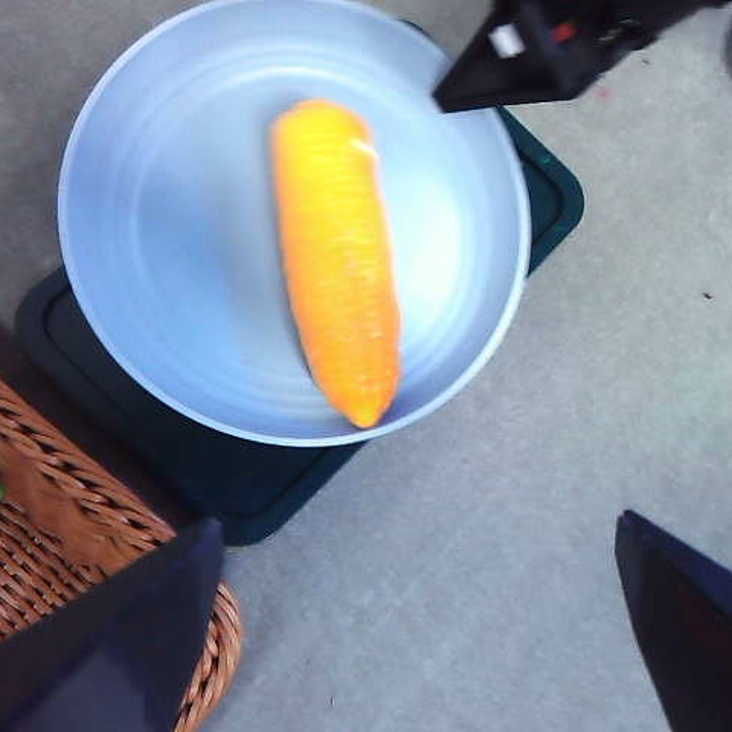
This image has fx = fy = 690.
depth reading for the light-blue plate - 32 cm.
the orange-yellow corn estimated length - 15 cm.
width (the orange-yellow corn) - 5 cm.
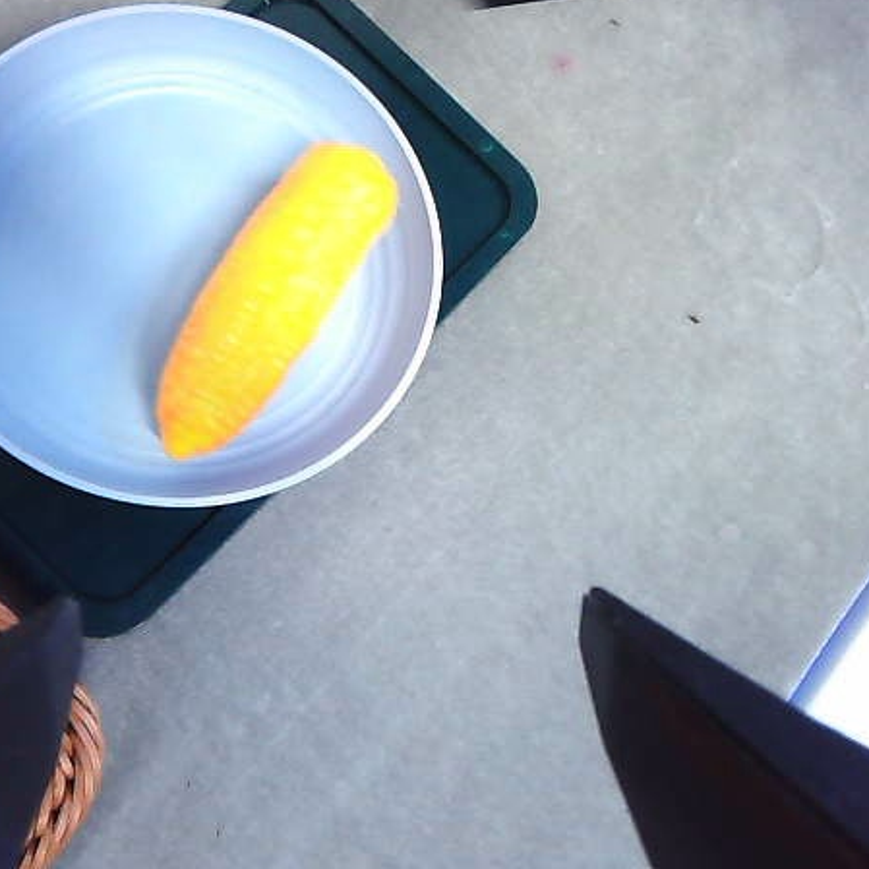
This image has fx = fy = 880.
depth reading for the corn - 32 cm.
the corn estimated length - 14 cm.
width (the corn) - 5 cm.
